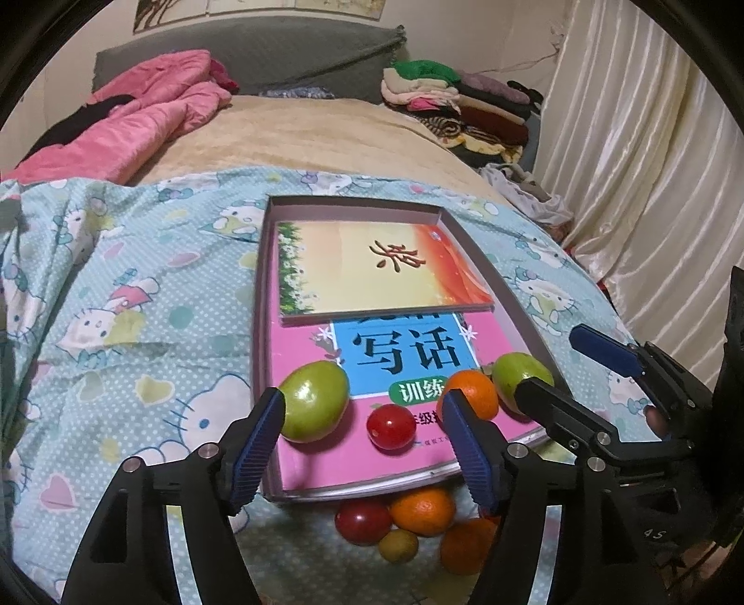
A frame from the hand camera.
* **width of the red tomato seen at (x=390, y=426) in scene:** 2.9 cm
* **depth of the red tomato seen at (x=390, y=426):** 15.4 cm
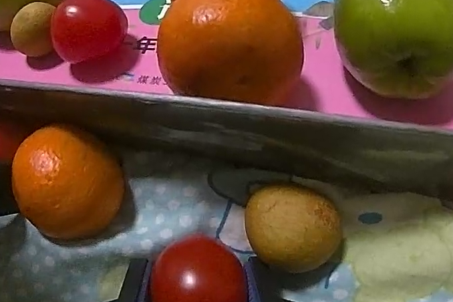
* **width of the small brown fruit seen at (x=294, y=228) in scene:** 2.8 cm
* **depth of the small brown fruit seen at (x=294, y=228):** 10.3 cm
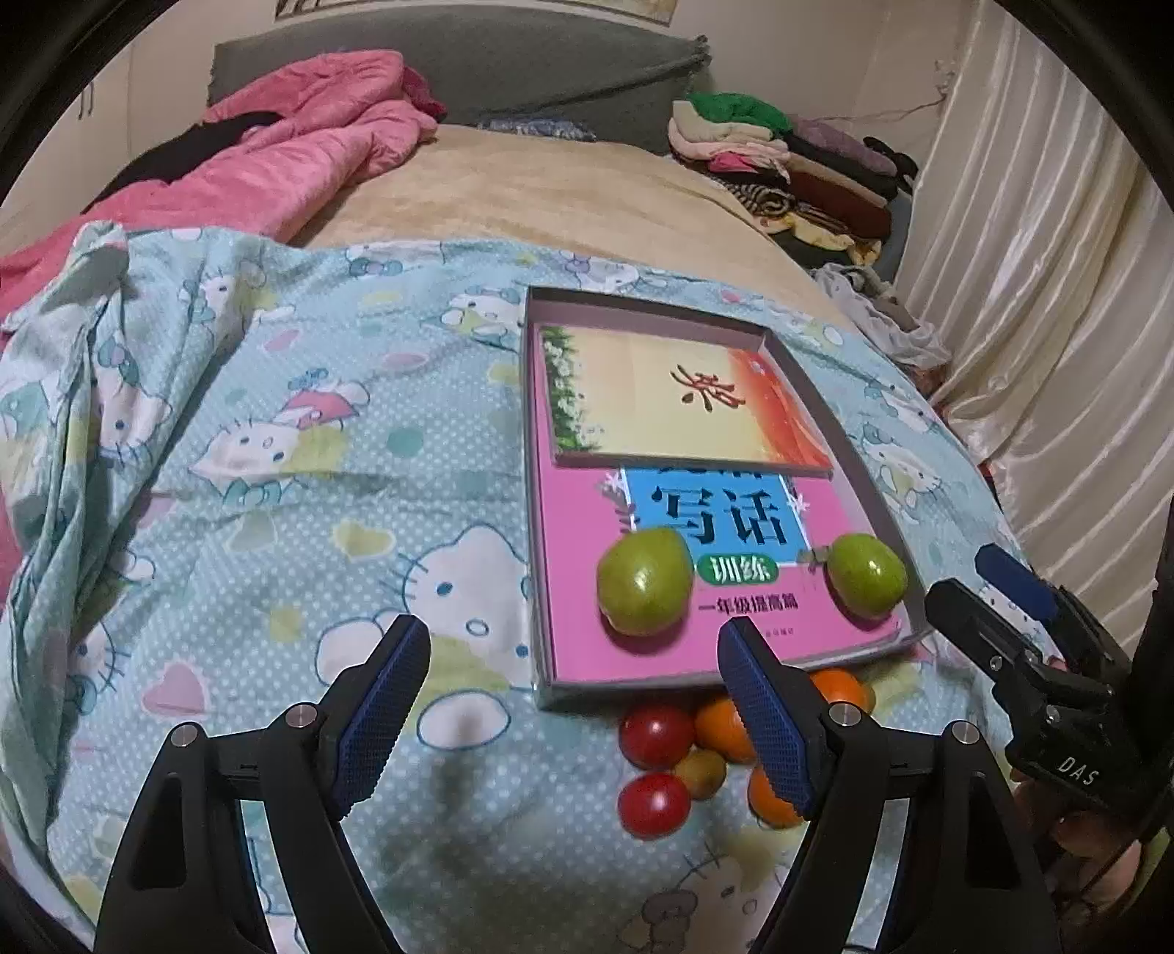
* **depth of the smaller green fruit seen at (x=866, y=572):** 20.6 cm
